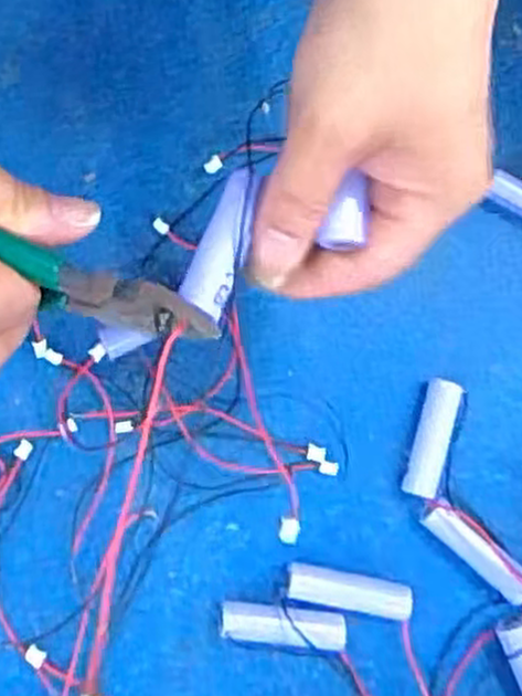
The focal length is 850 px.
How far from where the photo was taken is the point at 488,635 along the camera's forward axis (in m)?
0.38

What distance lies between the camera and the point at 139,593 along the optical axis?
36.3 centimetres

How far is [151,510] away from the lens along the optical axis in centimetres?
36.4

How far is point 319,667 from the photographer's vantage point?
370mm

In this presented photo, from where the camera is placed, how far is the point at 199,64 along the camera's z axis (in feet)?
1.29

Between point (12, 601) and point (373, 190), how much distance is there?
0.23m

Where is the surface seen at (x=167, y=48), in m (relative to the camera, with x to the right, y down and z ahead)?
(-0.045, -0.145, 0.393)

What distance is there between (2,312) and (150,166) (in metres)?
0.17

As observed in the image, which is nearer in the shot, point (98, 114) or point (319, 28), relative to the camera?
point (319, 28)

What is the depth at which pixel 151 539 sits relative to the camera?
1.199 ft

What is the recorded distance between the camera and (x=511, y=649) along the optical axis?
0.37 m

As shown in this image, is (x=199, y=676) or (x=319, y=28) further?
(x=199, y=676)

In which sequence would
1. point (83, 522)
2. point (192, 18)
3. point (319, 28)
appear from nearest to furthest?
point (319, 28) → point (83, 522) → point (192, 18)

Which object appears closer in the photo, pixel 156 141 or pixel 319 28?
pixel 319 28

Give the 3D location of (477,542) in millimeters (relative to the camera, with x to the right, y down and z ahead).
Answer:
(85, 76, 370)

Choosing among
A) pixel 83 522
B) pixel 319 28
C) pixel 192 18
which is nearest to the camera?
pixel 319 28

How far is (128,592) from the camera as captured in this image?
0.36 metres

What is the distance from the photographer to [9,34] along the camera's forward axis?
0.39 metres

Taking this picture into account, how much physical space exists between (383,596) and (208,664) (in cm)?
7.6

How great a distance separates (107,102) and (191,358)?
0.13m

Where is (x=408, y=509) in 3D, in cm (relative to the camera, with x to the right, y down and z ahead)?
(6.1, 6.7, 38.7)

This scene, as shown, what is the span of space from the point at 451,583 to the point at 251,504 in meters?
0.09

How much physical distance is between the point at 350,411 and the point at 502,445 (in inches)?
2.64
